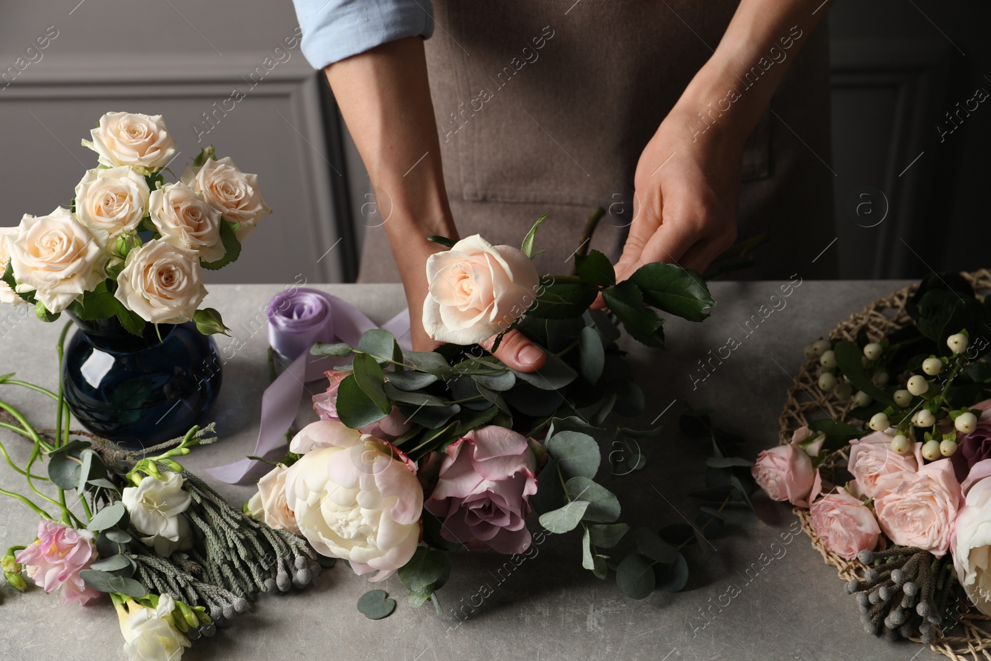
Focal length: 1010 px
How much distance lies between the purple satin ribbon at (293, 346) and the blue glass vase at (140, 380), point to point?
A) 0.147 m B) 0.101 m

A) 0.147 m

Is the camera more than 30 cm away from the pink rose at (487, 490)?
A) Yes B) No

A) Yes

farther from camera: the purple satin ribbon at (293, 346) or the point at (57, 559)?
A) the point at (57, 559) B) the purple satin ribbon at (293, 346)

B) the purple satin ribbon at (293, 346)

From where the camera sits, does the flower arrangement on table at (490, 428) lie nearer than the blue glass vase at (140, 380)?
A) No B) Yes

B) Yes

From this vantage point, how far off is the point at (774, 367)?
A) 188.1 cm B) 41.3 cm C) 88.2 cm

C) 88.2 cm

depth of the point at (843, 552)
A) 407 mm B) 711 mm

B) 711 mm

